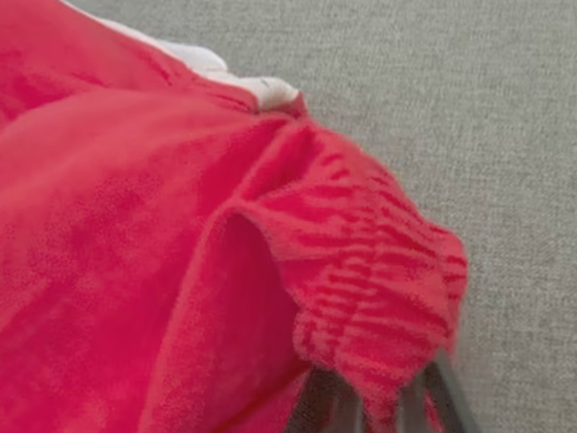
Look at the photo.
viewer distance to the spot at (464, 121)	161 mm
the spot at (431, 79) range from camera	171 mm
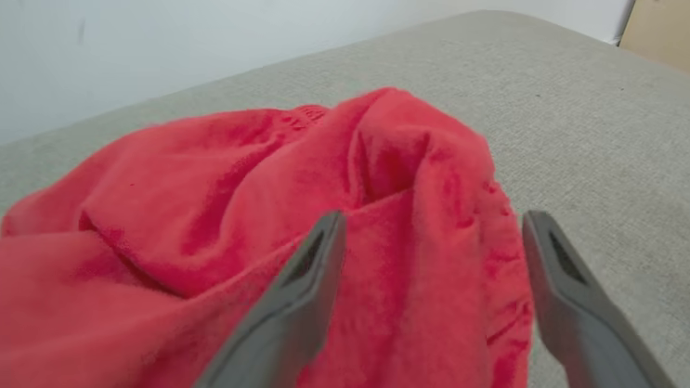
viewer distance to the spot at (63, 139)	268 mm
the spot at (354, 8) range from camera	577 mm
